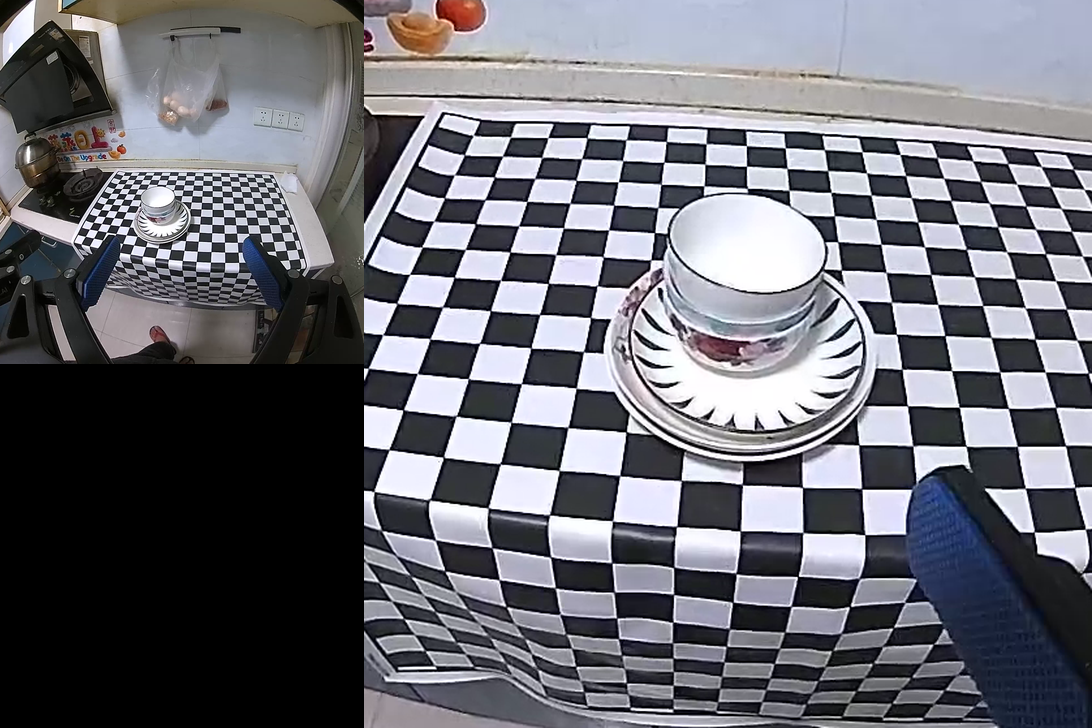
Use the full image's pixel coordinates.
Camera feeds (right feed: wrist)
<question>Of the two, the spot at (570, 87) and the spot at (946, 275), which is closest to the camera?</question>
<answer>The spot at (946, 275).</answer>
<question>Estimate how far from the lens the checkered cloth at (1016, 350) is.</question>
<answer>~66.3 cm.</answer>
<question>Can you tell how far the spot at (833, 665) is from the camera?</question>
<answer>~64.5 cm.</answer>
<question>Find the distance between the spot at (946, 275) and the checkered cloth at (1016, 350).</question>
<answer>~10.3 cm.</answer>
<question>Which is the more distant of the spot at (443, 146) and the spot at (386, 507)?</question>
<answer>The spot at (443, 146).</answer>
<question>Depth reading at the spot at (932, 192)?</question>
<answer>~80.3 cm.</answer>
